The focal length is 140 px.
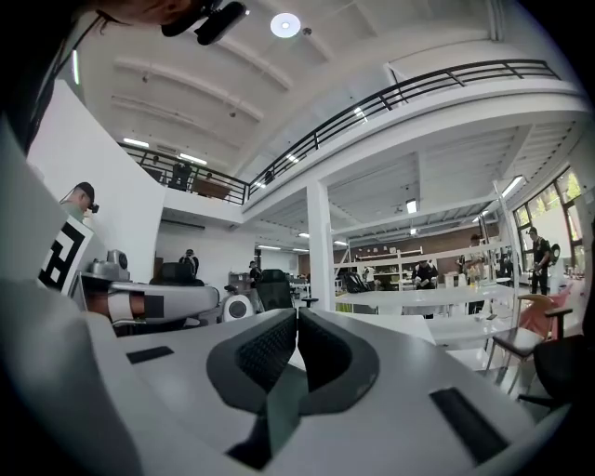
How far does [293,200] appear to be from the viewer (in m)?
2.454

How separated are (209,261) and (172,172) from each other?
2.672m

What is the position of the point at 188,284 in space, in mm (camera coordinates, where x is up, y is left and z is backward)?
(-391, 946, -1008)

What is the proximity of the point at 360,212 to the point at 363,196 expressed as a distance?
2.612 feet

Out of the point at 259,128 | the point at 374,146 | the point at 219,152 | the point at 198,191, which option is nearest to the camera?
the point at 374,146

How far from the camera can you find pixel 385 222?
4.256ft

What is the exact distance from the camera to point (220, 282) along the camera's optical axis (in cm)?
394.3

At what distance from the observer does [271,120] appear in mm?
3460

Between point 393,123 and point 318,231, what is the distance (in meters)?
1.601

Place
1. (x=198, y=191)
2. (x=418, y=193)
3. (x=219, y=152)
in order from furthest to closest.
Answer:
(x=219, y=152), (x=198, y=191), (x=418, y=193)

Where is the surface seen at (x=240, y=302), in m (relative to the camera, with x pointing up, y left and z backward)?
(-0.647, 0.579, -1.298)

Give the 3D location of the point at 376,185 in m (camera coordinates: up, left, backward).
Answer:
(0.992, -1.474, -2.308)

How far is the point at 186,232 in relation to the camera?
346.0 cm

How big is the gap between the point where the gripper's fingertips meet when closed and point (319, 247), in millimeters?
1642

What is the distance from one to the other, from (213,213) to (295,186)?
2.134m

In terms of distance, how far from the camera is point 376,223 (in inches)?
53.40

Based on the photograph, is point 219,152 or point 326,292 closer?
point 326,292

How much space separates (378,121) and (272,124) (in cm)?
337.7

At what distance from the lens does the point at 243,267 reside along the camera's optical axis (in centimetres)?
453.8

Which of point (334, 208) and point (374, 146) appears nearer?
point (374, 146)

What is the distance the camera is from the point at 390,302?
114.9cm

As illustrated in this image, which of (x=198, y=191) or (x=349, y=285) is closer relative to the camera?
(x=349, y=285)

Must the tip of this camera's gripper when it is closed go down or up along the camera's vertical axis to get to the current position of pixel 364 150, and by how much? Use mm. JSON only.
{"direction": "up", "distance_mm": 1110}

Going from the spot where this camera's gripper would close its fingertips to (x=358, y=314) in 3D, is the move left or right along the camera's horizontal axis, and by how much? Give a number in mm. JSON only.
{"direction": "right", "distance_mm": 450}

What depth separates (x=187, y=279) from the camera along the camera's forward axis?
1.017 m

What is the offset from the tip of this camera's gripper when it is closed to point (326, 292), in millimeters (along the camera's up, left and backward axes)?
(-588, -359, -1497)

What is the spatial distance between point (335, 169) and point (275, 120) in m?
3.179
